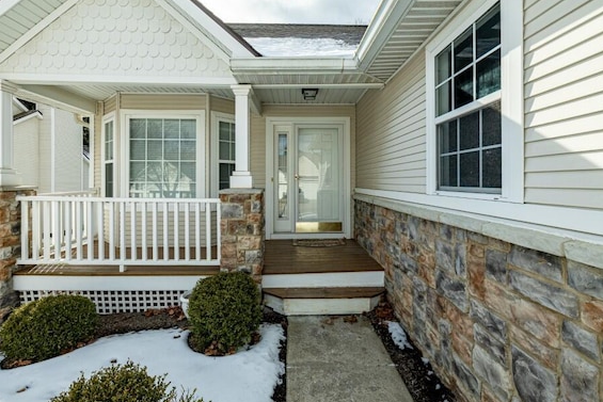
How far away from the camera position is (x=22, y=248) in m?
3.83

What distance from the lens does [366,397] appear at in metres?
2.57

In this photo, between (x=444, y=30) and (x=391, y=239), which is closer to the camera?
(x=444, y=30)

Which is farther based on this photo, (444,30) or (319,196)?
(319,196)

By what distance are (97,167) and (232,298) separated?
418cm

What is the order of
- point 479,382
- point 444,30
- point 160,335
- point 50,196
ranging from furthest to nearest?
point 50,196, point 160,335, point 444,30, point 479,382

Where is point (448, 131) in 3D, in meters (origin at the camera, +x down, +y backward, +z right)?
(-0.62, -2.88, 1.30)

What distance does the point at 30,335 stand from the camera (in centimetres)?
294

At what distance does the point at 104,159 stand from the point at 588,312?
20.4 feet

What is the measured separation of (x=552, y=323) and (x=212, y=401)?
224 cm

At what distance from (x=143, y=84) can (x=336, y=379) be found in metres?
3.77

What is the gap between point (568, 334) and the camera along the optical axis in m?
1.57

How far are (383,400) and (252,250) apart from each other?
77.7 inches

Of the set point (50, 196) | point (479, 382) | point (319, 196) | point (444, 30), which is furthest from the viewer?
point (319, 196)

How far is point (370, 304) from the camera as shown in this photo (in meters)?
3.95

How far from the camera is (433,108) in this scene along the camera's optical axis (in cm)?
301

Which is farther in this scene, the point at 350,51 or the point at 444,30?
the point at 350,51

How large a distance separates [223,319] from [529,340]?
2336mm

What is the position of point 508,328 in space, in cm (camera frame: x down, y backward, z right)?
(75, -196, 121)

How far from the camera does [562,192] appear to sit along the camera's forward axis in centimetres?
164

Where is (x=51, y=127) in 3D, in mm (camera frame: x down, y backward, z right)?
(-2379, -10038, -8047)

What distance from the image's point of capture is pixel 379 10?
2.76 m

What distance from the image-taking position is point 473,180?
8.30 feet
